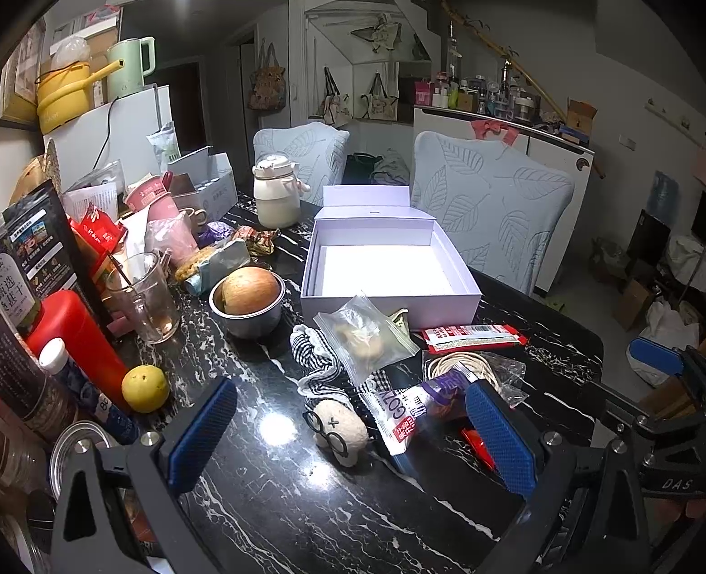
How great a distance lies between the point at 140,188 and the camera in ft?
1.180

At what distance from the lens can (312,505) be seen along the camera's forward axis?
18.0cm

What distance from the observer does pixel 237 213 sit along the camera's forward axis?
0.674 metres

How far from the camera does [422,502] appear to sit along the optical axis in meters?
0.181

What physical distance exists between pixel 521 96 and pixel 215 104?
129.93 inches

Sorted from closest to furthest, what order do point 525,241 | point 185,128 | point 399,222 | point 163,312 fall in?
1. point 163,312
2. point 399,222
3. point 525,241
4. point 185,128

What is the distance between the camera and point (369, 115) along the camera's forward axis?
7.143 feet

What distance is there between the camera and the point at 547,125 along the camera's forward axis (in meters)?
1.072

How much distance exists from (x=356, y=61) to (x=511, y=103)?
4.441ft

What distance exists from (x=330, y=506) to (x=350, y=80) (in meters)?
2.609

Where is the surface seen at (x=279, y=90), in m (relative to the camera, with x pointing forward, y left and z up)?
(1.734, 0.572, 1.558)

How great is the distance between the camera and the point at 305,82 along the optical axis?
1.629 m

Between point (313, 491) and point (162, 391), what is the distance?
0.188 meters

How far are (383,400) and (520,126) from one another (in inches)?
64.20

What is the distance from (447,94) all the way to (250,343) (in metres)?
1.840

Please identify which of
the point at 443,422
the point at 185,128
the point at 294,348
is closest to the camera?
the point at 443,422

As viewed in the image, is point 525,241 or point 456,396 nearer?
point 456,396

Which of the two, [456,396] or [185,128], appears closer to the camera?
[456,396]

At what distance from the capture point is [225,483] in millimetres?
187

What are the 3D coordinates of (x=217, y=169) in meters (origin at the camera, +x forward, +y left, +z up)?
(0.675, 0.383, 0.339)

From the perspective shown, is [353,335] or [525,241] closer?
[353,335]

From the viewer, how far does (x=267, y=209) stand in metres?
0.542

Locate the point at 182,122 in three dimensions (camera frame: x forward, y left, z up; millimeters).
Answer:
(2637, 2189, 2168)
